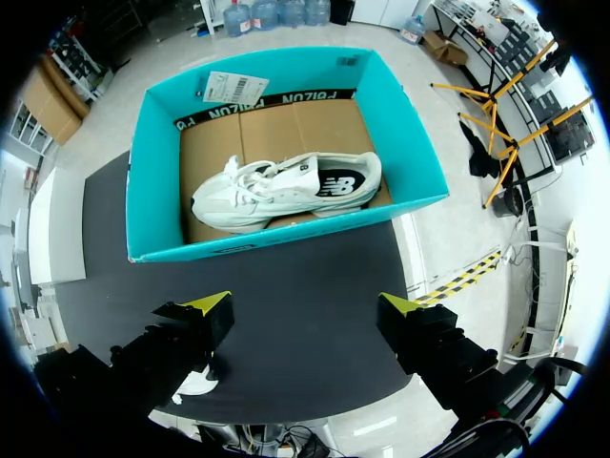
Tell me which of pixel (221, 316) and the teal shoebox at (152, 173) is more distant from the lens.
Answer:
teal shoebox at (152, 173)
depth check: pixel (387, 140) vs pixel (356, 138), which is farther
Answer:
pixel (356, 138)
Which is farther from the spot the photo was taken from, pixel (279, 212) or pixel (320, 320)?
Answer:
pixel (320, 320)
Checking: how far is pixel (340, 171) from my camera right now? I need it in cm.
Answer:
30.8
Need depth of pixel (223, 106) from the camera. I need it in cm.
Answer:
32.6
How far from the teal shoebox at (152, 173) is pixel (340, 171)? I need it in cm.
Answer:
30.1
